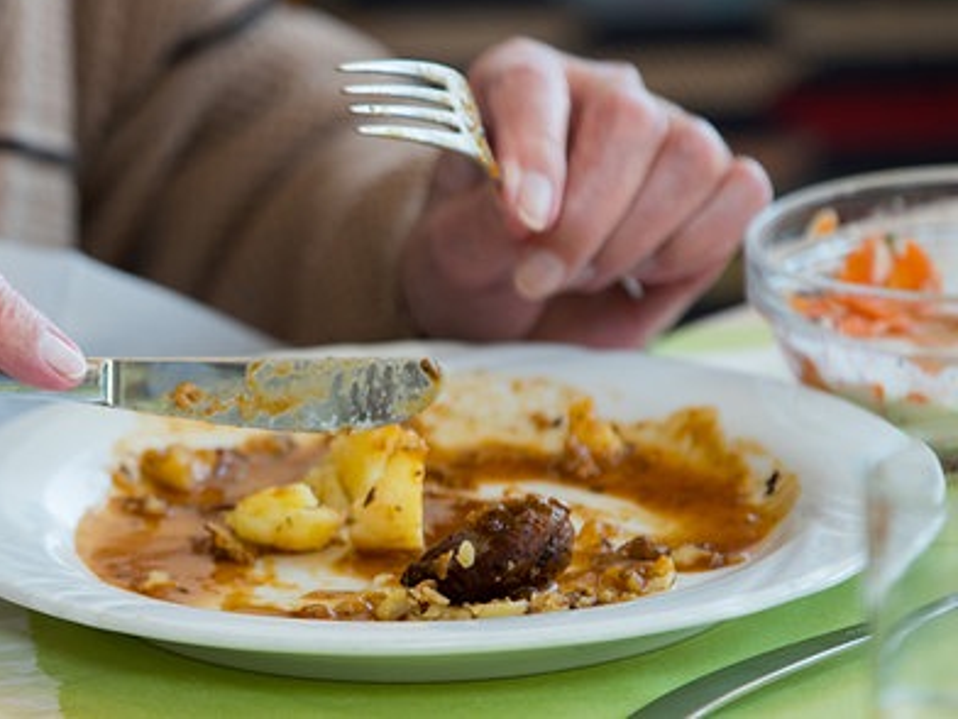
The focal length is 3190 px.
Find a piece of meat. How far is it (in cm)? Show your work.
Location: (499, 551)
Edges: (406, 585), (570, 524)
Size in the image = √((570 - 406)² + (585 - 524)²) = 175 px
Real size ≈ 4.4 cm
Depth = focal length · real size / size in the image = 3190 · 4.4 / 175 = 80.2 cm
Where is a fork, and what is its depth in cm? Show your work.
Location: (433, 116)
Edges: (348, 62), (643, 289)
Size in the image = √((643 - 348)² + (289 - 62)²) = 372 px
Real size ≈ 11.3 cm
Depth = focal length · real size / size in the image = 3190 · 11.3 / 372 = 96.9 cm
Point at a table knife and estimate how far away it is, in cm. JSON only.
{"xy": [226, 390], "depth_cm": 85.8}
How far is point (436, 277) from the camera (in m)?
1.06
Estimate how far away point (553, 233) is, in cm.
99.4
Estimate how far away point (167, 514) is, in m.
0.89
